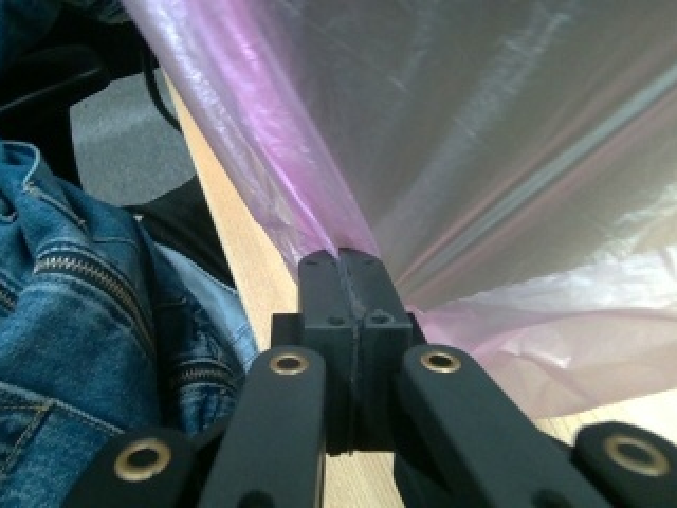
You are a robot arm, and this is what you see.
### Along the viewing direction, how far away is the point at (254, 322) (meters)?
0.24 m

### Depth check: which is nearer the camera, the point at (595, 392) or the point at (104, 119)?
the point at (595, 392)

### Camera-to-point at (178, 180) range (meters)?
1.28 m

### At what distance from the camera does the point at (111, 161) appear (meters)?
1.35 m

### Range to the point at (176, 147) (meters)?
1.37 m

